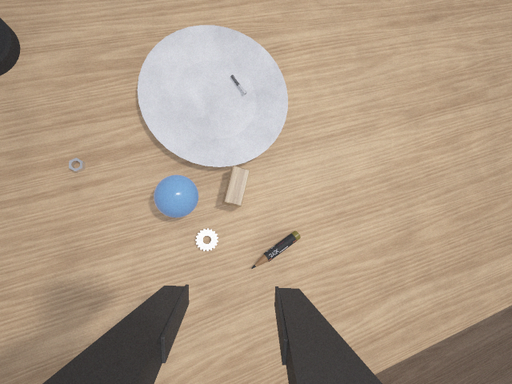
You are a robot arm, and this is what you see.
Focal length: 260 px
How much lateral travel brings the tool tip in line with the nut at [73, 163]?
left 23.1 centimetres
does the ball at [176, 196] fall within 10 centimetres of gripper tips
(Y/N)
N
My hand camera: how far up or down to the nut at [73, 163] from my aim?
up 2.9 centimetres
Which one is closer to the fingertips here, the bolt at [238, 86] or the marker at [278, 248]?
the marker
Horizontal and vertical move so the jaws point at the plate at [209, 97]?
left 5.8 centimetres, up 12.4 centimetres
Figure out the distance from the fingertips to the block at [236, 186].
26.0 centimetres
